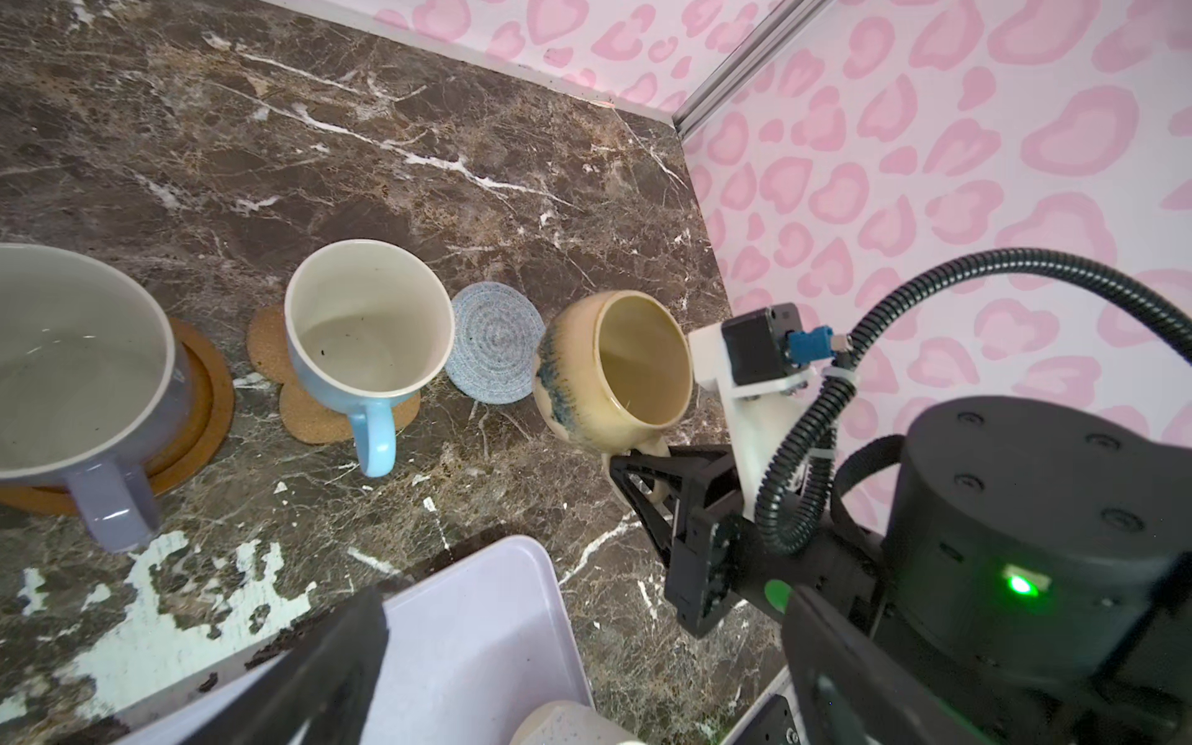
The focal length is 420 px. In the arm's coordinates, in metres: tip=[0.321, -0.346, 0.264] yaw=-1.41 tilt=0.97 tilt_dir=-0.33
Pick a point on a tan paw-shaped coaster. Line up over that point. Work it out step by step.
Tan paw-shaped coaster: pixel (316, 425)
Going straight down, the gripper lands at: (367, 564)
Error right in the image ≈ -0.046 m
Error up in the image ≈ 0.083 m
Image right, in the arm's axes = (cos(yaw), sin(yaw)) = (cos(-1.41), sin(-1.41)) = (0.160, -0.987)
Image up, in the arm's axes = (-sin(yaw), cos(yaw)) = (0.987, 0.160)
Move = error right × image right + error up × image up = -0.046 × (0.160, -0.987) + 0.083 × (0.987, 0.160) = (0.075, 0.059) m
New position = tip + move = (0.321, -0.346) + (0.075, 0.059) = (0.396, -0.287) m
Distance to move = √(0.075² + 0.059²) = 0.095 m
Lined up to begin with (within 0.02 m)? 0.095 ≥ 0.02, so no
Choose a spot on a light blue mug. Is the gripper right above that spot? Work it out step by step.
Light blue mug: pixel (370, 319)
Going straight down, the gripper lands at: (367, 564)
Error right in the image ≈ -0.028 m
Error up in the image ≈ 0.152 m
Image right, in the arm's axes = (cos(yaw), sin(yaw)) = (cos(-1.41), sin(-1.41)) = (0.160, -0.987)
Image up, in the arm's axes = (-sin(yaw), cos(yaw)) = (0.987, 0.160)
Move = error right × image right + error up × image up = -0.028 × (0.160, -0.987) + 0.152 × (0.987, 0.160) = (0.146, 0.052) m
New position = tip + move = (0.321, -0.346) + (0.146, 0.052) = (0.467, -0.294) m
Distance to move = √(0.146² + 0.052²) = 0.155 m
Lined up (within 0.02 m)? 0.155 ≥ 0.02, so no
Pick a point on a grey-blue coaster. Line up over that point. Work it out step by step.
Grey-blue coaster: pixel (498, 321)
Going straight down, the gripper lands at: (367, 564)
Error right in the image ≈ 0.077 m
Error up in the image ≈ 0.189 m
Image right, in the arm's axes = (cos(yaw), sin(yaw)) = (cos(-1.41), sin(-1.41)) = (0.160, -0.987)
Image up, in the arm's axes = (-sin(yaw), cos(yaw)) = (0.987, 0.160)
Move = error right × image right + error up × image up = 0.077 × (0.160, -0.987) + 0.189 × (0.987, 0.160) = (0.199, -0.046) m
New position = tip + move = (0.321, -0.346) + (0.199, -0.046) = (0.520, -0.392) m
Distance to move = √(0.199² + (-0.046)²) = 0.204 m
Lined up to begin with (within 0.02 m)? 0.204 ≥ 0.02, so no
